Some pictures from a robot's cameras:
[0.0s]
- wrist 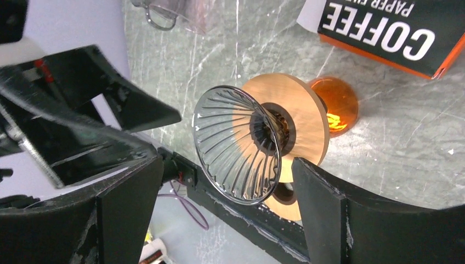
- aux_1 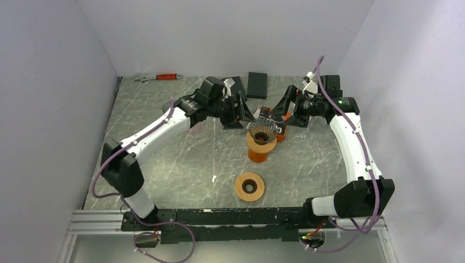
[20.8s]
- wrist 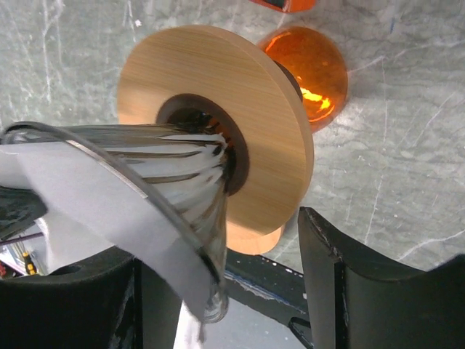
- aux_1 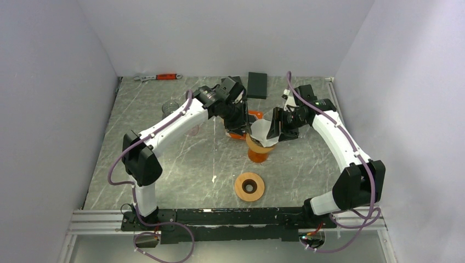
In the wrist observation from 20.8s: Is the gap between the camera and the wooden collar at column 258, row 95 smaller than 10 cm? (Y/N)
N
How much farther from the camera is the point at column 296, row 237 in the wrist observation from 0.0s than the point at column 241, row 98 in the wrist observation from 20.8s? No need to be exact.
32 cm
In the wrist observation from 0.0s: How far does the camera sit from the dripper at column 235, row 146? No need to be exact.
24 cm
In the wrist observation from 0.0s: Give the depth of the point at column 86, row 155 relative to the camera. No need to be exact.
20 cm
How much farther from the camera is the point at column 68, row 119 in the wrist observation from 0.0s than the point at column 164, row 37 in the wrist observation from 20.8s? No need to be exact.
3 cm
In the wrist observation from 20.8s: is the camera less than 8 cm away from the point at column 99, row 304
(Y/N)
Y
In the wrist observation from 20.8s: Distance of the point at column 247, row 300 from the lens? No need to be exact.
47 cm
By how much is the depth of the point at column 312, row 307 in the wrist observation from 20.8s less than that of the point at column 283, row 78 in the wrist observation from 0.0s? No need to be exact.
12 cm
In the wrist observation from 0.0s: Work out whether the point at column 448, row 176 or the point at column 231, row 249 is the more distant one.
The point at column 231, row 249
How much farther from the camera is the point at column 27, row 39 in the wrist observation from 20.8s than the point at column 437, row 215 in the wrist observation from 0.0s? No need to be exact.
41 cm
